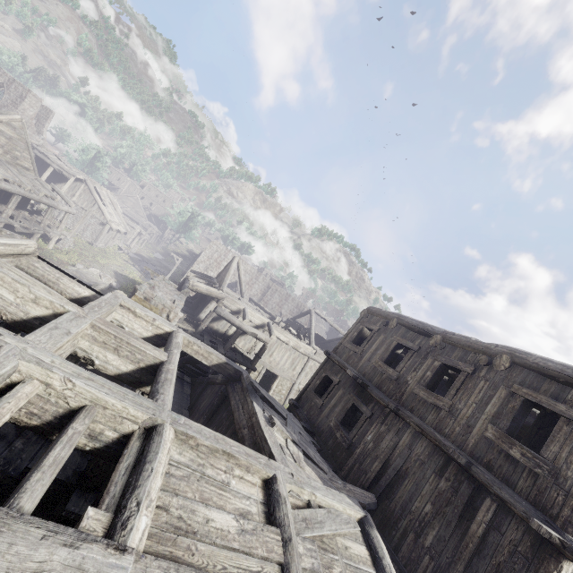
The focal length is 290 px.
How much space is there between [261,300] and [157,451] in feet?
113

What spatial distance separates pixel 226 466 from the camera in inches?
180

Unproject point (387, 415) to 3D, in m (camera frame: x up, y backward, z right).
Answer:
(-4.06, -8.99, 3.16)

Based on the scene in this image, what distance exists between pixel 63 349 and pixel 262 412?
4490 millimetres

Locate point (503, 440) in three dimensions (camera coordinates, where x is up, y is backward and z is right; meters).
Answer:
(-3.36, -6.23, 4.72)

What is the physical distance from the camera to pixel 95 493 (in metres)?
6.08

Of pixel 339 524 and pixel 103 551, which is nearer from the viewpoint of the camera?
pixel 103 551

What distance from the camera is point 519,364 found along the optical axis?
696 centimetres

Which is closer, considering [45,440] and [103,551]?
[103,551]

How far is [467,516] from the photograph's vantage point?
5.98m

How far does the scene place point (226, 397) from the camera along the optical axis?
9.21 m

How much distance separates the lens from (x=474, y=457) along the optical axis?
6.55 meters

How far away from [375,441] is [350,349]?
4.27 meters

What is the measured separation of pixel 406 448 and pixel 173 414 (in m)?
6.49

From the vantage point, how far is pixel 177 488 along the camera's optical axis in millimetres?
3768

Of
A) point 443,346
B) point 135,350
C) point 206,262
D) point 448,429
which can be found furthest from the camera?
point 206,262

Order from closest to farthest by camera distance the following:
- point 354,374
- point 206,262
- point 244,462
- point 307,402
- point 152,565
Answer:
point 152,565 → point 244,462 → point 354,374 → point 307,402 → point 206,262

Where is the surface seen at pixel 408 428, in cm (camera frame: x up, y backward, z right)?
(-404, -816, 348)

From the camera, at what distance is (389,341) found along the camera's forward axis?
11.1 metres

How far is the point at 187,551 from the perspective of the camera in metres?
3.18

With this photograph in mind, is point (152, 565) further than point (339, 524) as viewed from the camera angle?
No

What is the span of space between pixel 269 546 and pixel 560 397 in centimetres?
646

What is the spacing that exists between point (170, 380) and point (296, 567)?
346 cm
